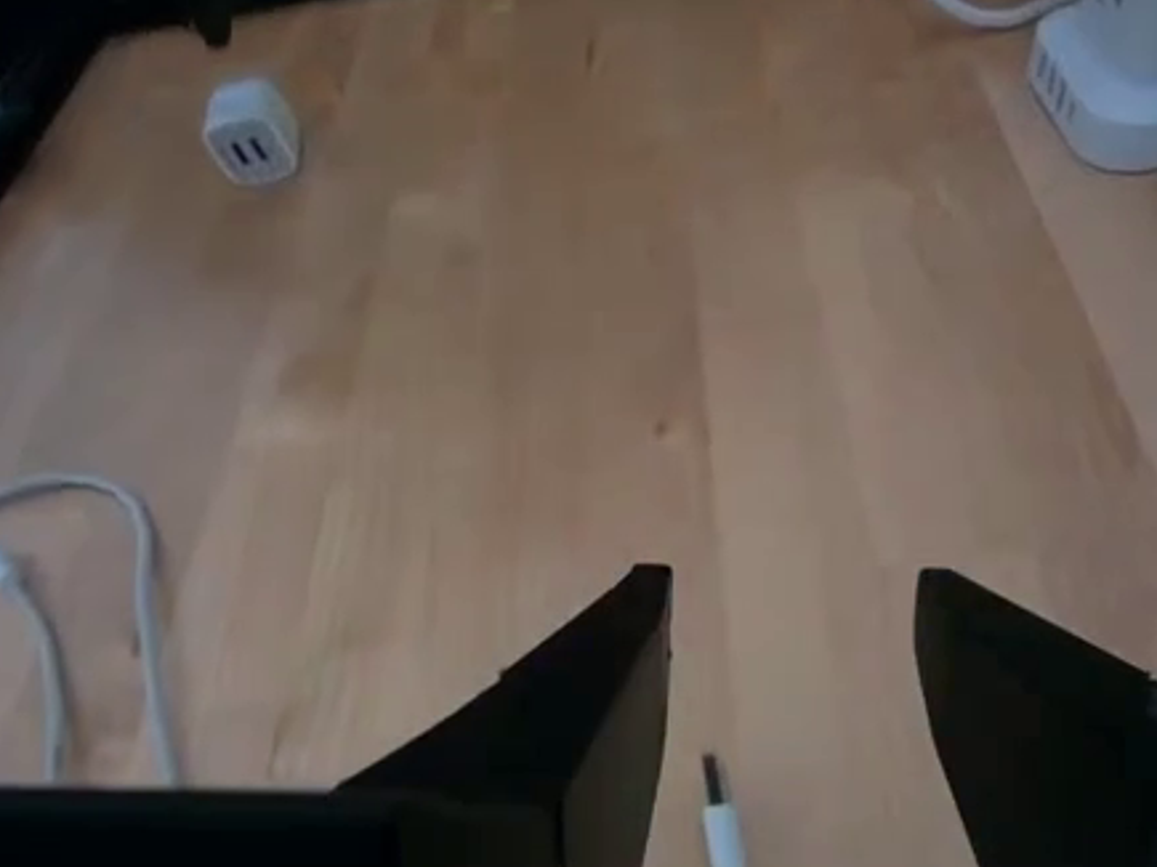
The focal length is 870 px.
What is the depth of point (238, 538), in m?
0.282
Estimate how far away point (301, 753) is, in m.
0.237
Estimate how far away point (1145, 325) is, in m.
0.283
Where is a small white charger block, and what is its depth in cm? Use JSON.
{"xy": [254, 142], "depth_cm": 38.1}
